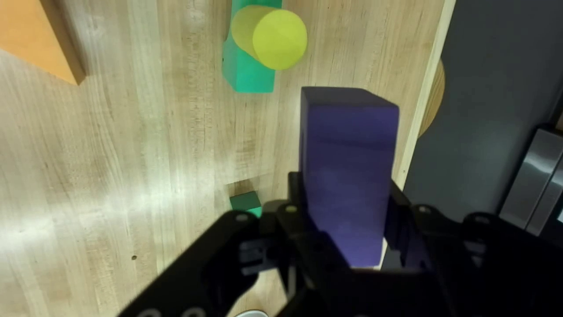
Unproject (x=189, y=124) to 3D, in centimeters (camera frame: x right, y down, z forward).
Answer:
(-10.8, -4.0, 37.8)

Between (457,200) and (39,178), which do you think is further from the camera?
(457,200)

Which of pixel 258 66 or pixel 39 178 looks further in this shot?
pixel 39 178

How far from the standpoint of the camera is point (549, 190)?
229.5cm

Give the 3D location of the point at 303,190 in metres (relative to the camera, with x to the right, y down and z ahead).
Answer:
(0.010, 0.014, 0.143)

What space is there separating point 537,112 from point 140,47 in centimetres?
255.3

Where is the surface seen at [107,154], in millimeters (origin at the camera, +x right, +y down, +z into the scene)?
(-195, -5, 363)

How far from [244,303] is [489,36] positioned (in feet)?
6.12

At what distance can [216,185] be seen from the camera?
1.397 ft

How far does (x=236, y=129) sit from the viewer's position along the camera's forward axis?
0.40 metres

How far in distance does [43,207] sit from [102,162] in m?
0.08

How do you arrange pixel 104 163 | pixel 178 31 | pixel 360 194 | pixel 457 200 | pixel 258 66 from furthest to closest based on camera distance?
pixel 457 200
pixel 104 163
pixel 178 31
pixel 258 66
pixel 360 194

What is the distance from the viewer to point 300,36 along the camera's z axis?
215 millimetres

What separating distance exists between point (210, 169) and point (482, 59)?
187.2cm

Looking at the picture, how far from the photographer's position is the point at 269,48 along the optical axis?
0.700 feet

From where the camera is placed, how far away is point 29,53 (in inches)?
10.62

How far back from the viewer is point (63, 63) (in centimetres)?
28.0

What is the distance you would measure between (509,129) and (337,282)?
2.49 m

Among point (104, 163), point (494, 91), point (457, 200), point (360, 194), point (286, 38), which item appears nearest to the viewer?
point (360, 194)

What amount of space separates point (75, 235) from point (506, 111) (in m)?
2.34

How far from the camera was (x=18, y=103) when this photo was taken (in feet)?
1.03

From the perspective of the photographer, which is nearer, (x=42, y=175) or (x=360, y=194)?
(x=360, y=194)

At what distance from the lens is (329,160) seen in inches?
5.56
